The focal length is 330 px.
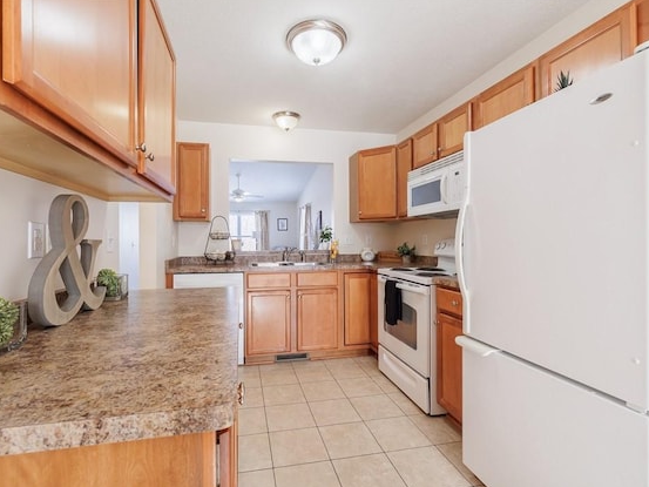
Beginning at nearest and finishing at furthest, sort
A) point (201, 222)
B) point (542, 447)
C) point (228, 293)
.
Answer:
point (542, 447)
point (228, 293)
point (201, 222)

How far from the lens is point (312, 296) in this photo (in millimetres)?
3123

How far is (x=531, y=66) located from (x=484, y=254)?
1243 mm

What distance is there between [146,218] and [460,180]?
2291 millimetres

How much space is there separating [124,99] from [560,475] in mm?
1785

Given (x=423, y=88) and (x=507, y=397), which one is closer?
(x=507, y=397)

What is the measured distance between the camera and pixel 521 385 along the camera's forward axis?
1263 millimetres

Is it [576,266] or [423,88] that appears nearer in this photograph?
[576,266]

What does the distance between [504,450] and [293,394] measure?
1.45 m

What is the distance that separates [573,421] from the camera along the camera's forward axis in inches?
42.7

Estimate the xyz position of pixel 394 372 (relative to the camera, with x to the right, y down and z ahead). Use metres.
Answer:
(0.54, 1.00, 2.58)

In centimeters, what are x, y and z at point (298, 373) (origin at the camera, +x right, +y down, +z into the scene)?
(-23, 112, 280)

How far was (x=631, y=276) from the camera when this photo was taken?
93cm

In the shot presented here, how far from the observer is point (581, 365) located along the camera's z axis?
106cm

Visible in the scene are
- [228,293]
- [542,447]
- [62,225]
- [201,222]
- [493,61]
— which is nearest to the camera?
[62,225]

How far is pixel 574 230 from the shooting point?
3.51ft

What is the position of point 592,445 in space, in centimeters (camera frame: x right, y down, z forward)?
(80, 60, 103)

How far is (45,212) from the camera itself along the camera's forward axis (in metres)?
1.09

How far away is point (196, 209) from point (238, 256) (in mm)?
718

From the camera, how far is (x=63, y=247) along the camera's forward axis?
963 millimetres

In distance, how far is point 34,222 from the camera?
1.03 metres

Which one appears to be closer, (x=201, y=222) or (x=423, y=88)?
(x=423, y=88)

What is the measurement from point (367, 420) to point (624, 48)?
7.43 ft
